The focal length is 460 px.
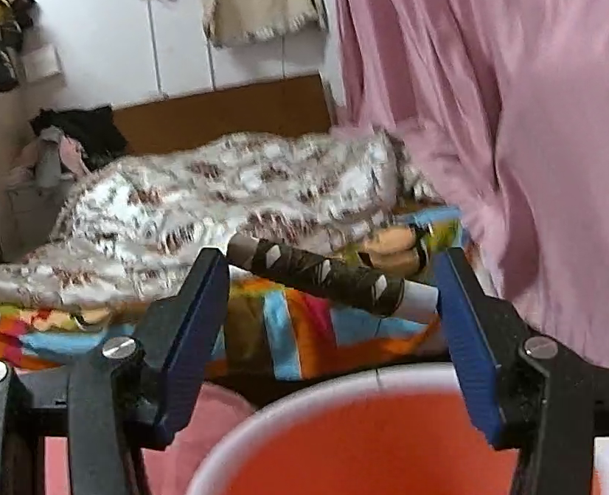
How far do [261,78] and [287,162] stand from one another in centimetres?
119.4

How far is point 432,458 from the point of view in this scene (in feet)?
1.23

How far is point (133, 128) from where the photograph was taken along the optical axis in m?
2.49

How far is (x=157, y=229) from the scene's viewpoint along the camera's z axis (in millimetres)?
1172

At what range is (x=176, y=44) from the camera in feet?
8.22

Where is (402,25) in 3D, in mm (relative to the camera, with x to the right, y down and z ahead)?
(349, -771, 1426)

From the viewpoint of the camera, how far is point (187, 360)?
91 mm

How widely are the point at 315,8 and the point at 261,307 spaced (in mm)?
2280

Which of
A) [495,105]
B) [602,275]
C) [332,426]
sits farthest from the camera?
[495,105]

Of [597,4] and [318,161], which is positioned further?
[318,161]

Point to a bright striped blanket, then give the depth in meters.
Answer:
[40, 333], 0.721 meters

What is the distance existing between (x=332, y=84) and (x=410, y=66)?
1.20m

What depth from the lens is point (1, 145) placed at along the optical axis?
2.04m

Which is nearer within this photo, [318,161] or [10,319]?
[10,319]

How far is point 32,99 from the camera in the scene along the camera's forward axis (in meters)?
2.39

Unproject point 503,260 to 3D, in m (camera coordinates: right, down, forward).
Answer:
(0.290, 0.029, 0.622)

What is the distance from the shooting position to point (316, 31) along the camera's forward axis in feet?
8.61

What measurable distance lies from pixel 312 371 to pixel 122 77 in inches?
95.86

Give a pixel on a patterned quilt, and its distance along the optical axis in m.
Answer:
[217, 208], 1.129 m
